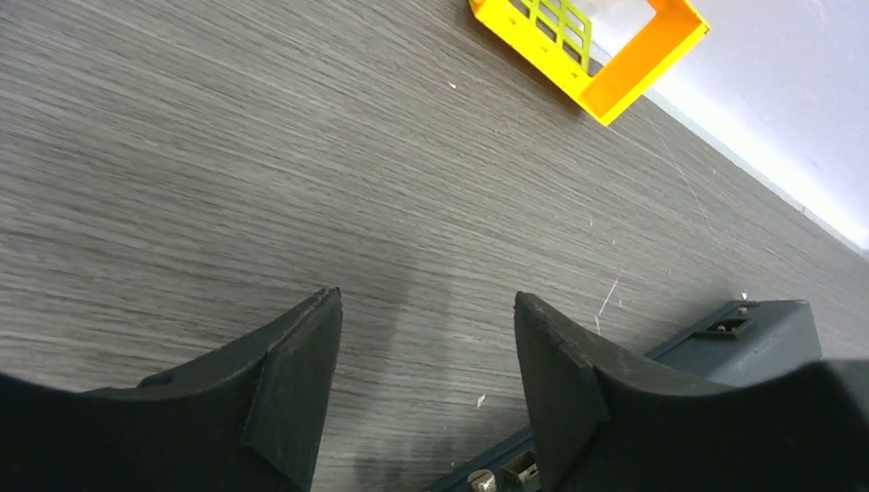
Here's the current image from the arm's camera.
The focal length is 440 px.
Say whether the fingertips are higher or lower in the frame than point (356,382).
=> Higher
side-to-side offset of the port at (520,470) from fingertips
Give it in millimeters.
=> Right 35 millimetres
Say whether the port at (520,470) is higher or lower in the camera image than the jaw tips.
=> Lower
